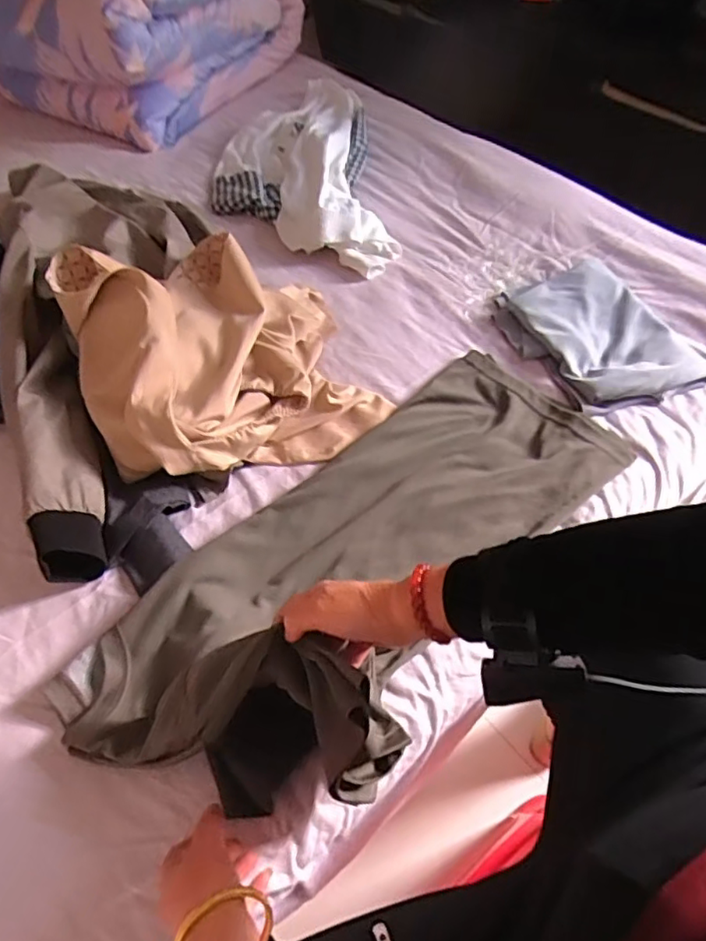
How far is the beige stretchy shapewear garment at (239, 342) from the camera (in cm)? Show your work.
Endpoints: (83, 403), (393, 405)
Physical span ~ 37.2 cm
Apparent span = sqrt((393 - 83)**2 + (405 - 403)**2) = 310 px
Focal length ~ 600 px
Depth = focal length * physical span / apparent span = 600 * 37.2 / 310 = 72.0 cm
